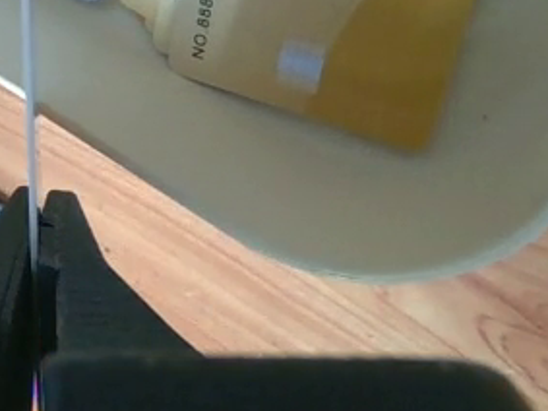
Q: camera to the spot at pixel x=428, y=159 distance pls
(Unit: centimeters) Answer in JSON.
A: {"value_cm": 16.3}
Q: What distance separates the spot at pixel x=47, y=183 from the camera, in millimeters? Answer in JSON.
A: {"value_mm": 221}
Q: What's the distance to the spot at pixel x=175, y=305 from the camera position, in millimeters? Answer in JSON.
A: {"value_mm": 226}
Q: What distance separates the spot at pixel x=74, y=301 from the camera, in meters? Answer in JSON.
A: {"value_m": 0.089}
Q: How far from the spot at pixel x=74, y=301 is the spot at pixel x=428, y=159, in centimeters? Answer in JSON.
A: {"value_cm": 9.1}
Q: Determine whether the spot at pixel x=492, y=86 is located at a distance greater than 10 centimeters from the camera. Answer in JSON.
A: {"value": true}
